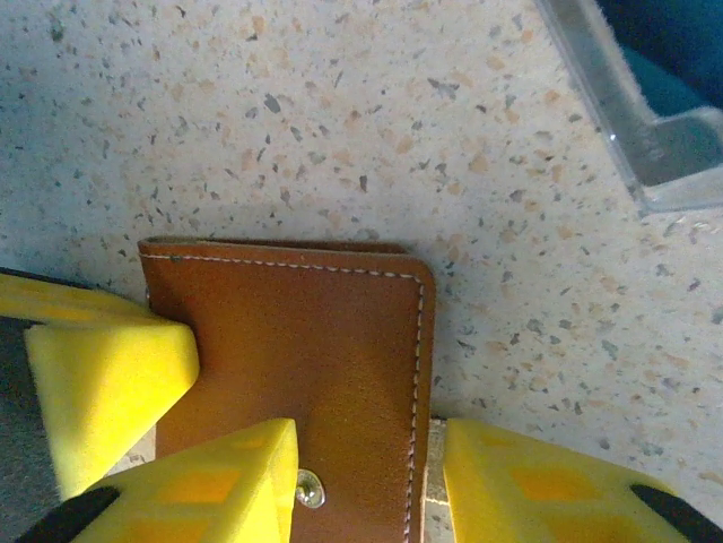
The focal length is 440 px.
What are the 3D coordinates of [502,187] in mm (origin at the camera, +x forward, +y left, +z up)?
(91, -29, 18)

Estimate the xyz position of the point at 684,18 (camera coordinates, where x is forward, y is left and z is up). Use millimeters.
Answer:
(60, -44, 35)

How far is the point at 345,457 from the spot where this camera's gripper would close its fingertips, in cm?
1.5

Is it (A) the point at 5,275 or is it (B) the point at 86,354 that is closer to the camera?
(B) the point at 86,354

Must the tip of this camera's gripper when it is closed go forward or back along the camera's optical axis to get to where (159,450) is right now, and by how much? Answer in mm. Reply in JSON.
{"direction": "forward", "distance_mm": 33}

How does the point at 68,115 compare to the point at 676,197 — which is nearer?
the point at 676,197

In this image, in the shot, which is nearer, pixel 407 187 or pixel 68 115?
pixel 407 187

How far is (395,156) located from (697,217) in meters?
0.06

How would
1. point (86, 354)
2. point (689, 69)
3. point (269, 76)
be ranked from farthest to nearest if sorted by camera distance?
1. point (269, 76)
2. point (86, 354)
3. point (689, 69)

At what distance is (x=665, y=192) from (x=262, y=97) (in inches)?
3.45

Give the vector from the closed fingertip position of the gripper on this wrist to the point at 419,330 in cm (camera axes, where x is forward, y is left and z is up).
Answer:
(0.1, -1.1, 2.3)

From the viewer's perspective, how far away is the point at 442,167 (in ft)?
0.31

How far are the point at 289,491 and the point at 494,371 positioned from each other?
50 millimetres

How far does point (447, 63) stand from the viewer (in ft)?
0.30

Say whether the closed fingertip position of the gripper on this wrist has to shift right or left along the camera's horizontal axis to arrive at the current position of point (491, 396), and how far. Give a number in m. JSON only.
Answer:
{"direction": "right", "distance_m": 0.028}

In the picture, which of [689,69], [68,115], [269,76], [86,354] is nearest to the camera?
[689,69]

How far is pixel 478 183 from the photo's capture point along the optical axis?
3.65 inches

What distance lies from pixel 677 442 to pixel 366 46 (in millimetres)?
105

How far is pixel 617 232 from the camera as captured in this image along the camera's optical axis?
8.6cm

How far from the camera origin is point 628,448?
0.09 metres

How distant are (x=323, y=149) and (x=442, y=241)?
3.5 cm

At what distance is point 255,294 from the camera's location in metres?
0.10

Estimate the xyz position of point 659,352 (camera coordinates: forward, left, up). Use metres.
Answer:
(0.087, -0.059, -0.015)

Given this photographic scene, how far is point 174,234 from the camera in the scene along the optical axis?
0.12m

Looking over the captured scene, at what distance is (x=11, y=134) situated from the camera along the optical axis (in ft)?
0.44

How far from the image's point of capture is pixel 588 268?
0.09 meters
